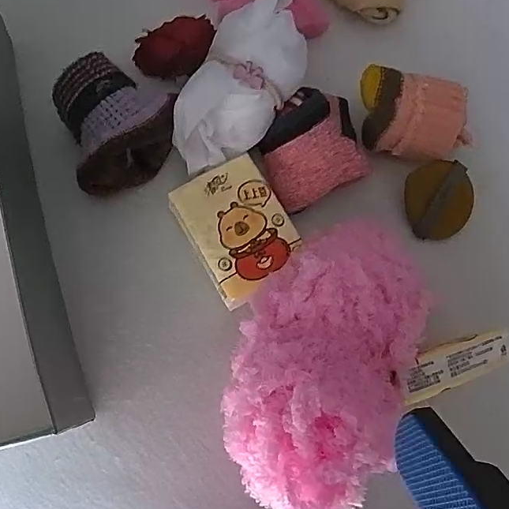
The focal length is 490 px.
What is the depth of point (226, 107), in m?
0.28
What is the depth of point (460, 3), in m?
0.36
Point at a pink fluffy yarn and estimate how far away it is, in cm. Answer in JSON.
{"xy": [310, 404], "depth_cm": 19.7}
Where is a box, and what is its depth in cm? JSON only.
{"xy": [231, 215], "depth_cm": 28.0}
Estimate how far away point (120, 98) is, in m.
0.28
